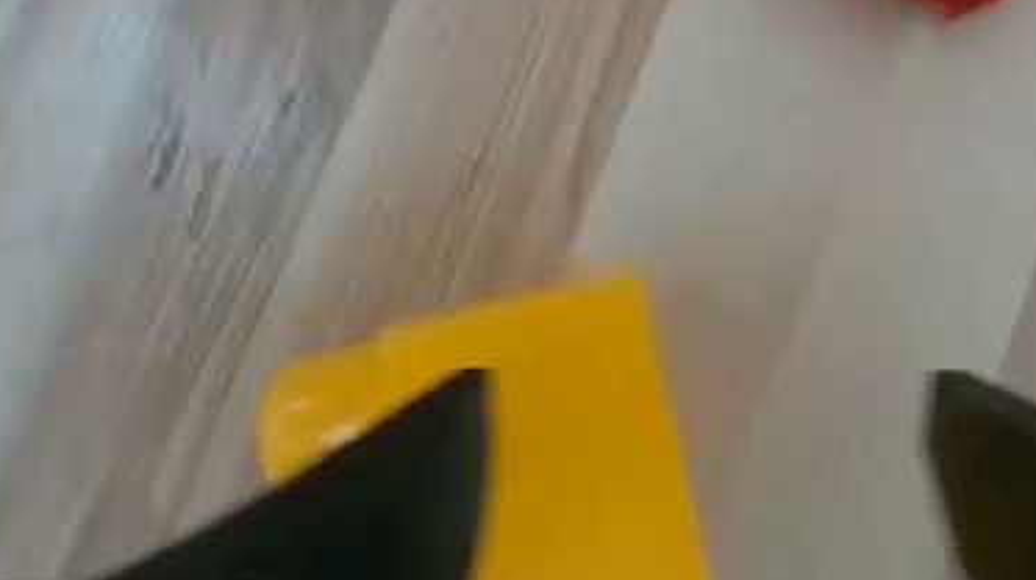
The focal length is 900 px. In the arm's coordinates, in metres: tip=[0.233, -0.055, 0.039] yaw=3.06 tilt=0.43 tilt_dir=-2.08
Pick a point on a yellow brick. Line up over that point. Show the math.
Yellow brick: at (551, 498)
Going straight down, the gripper lands at: (683, 394)
Error right in the picture ≈ -0.019 m
Error up in the picture ≈ -0.015 m
Picture right, in the arm's axes = (cos(yaw), sin(yaw)) = (cos(3.06), sin(3.06)) = (-0.997, 0.082)
Picture up, in the arm's axes = (-sin(yaw), cos(yaw)) = (-0.082, -0.997)
Move = error right · picture right + error up · picture up = -0.019 · (-0.997, 0.082) + (-0.015) · (-0.082, -0.997) = (0.020, 0.013) m
New position = tip + move = (0.233, -0.055) + (0.020, 0.013) = (0.253, -0.042) m
Length of the move = √(0.020² + 0.013²) = 0.024 m
Lined up before the move (within 0.02 m)? 0.024 ≥ 0.02, so no
